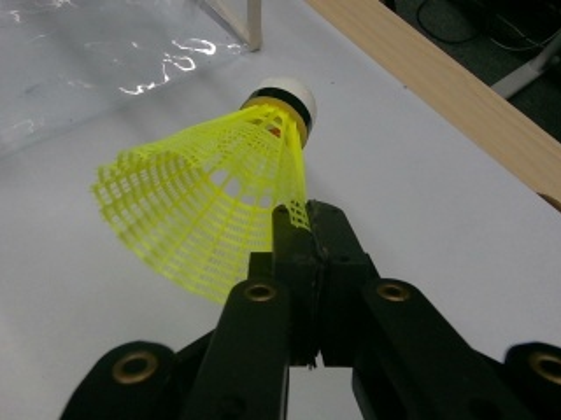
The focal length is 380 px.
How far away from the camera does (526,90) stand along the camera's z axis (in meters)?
1.31

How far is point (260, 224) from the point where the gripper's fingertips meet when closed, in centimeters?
1.4

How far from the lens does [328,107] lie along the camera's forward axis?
0.914 ft

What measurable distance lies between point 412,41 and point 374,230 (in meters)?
0.23

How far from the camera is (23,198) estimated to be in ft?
0.68

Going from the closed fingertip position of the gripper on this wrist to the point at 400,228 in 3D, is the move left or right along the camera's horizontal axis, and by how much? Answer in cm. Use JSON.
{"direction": "right", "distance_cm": 6.9}

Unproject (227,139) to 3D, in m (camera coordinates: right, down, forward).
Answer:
(-0.014, -0.019, 0.099)

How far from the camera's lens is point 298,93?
0.11 meters

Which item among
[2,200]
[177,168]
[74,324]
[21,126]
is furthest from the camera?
[21,126]

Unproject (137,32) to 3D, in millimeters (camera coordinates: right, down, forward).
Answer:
(-108, -134, 283)

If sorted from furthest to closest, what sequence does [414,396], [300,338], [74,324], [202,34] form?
1. [202,34]
2. [74,324]
3. [300,338]
4. [414,396]

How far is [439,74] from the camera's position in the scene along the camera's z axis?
0.35 m

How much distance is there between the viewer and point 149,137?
241 millimetres

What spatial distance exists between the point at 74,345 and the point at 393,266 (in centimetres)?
17.5

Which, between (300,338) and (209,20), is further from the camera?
(209,20)

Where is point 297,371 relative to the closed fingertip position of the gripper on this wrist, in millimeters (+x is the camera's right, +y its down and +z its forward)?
(2, 72, 77)

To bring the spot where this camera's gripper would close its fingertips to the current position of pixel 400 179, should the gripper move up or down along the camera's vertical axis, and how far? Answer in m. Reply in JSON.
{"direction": "up", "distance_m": 0.029}

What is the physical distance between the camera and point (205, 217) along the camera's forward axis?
0.11m

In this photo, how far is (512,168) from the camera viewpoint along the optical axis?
309mm

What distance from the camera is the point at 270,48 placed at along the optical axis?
29.8 centimetres

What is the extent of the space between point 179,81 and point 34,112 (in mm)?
95

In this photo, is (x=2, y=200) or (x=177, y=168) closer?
(x=177, y=168)

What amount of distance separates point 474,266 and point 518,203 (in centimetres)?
6.5

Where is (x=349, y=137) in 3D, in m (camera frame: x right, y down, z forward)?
(0.048, -0.051, 0.268)

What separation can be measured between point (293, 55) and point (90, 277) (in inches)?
8.57

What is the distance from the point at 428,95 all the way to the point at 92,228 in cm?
28.7

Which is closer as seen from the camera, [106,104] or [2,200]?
[2,200]
